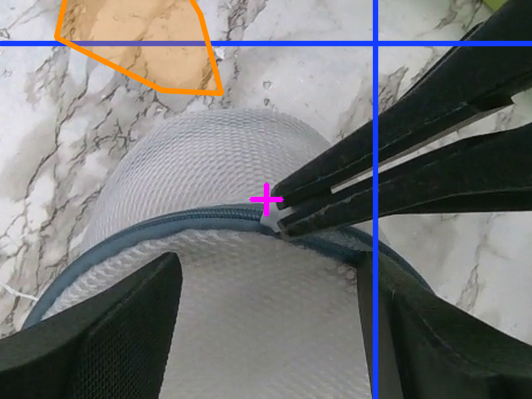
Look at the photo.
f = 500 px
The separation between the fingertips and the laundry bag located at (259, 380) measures 3.9 cm.
